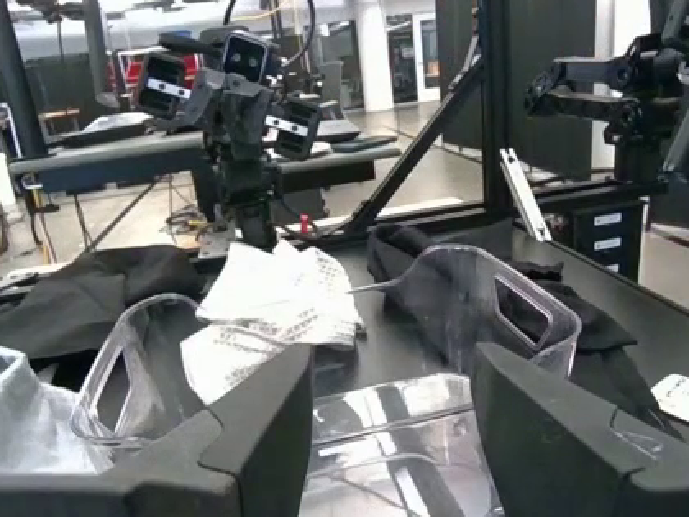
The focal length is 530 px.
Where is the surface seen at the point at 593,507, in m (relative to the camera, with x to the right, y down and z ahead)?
(0.030, 0.030, 0.063)

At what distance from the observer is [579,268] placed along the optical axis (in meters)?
0.593

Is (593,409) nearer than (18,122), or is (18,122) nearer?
(593,409)

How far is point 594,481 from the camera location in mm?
63

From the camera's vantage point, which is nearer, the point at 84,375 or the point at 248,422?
the point at 248,422

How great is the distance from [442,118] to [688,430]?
1.689ft

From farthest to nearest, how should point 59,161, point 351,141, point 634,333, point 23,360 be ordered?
point 351,141
point 59,161
point 634,333
point 23,360

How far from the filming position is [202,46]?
22.12 inches

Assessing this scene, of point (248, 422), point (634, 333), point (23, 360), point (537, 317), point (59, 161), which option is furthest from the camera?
point (59, 161)

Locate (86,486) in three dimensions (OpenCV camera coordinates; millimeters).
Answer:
(-17, 15, 34)

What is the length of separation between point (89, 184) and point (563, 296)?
3.094 ft

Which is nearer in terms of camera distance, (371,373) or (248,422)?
(248,422)

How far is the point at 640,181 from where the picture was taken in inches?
32.33

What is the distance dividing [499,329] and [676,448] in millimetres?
314

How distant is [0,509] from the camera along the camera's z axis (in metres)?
0.034

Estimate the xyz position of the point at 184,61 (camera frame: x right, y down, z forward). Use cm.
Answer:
(-17.2, -21.2, 57.5)

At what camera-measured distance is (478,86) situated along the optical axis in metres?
0.747

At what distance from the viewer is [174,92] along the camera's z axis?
0.547m

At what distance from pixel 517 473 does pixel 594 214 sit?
813 millimetres

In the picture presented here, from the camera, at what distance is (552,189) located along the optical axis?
2.770 feet

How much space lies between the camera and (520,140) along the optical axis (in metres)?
0.759

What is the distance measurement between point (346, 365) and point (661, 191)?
649mm

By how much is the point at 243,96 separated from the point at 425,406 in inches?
13.45
